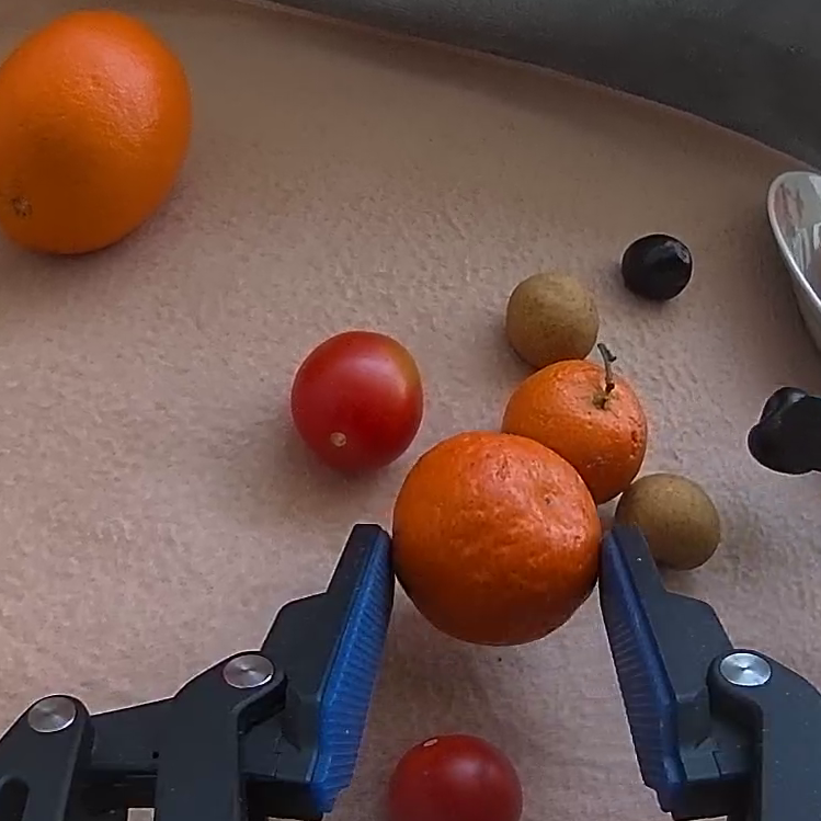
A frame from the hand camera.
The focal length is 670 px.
is the small red tomato at 360,389 thinner than 18 mm across
True or false? Answer: False
What depth would a depth sensor at the camera report for the big orange at 86,113? Reply in plain English. Answer: The camera sees the big orange at 86,113 at a depth of 132 mm.
